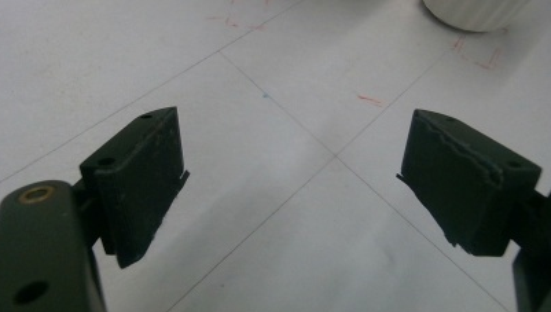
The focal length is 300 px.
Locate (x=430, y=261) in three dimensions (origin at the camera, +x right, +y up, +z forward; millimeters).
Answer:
(68, -46, 130)

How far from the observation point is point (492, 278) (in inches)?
5.05

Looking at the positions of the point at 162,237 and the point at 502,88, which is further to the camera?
the point at 502,88

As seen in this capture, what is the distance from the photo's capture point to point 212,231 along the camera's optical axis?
12.9 cm

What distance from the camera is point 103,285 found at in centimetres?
11.6

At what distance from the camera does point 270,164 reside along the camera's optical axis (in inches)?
5.74

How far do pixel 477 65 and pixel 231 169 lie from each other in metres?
0.16

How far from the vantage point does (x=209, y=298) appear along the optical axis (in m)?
0.12

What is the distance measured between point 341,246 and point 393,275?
0.02m

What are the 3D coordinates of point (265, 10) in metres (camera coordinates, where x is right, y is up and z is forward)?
(-0.006, 0.095, 0.194)

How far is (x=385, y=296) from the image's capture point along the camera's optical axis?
0.401ft

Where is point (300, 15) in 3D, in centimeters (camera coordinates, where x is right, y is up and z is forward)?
(1.6, 9.1, 19.3)

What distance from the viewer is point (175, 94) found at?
160mm

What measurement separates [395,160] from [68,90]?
0.575ft

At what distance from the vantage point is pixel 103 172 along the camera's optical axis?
6.9 centimetres

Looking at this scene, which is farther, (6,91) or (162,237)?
(6,91)

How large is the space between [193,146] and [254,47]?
0.07 metres

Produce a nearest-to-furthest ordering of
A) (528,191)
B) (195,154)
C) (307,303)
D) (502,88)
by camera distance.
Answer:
1. (528,191)
2. (307,303)
3. (195,154)
4. (502,88)

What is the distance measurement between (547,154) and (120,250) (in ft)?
0.66

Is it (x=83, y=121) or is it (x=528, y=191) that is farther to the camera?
(x=83, y=121)

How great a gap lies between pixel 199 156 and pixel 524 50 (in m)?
0.21

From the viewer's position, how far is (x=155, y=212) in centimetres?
8.9

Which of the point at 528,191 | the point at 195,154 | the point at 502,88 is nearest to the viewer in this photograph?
the point at 528,191
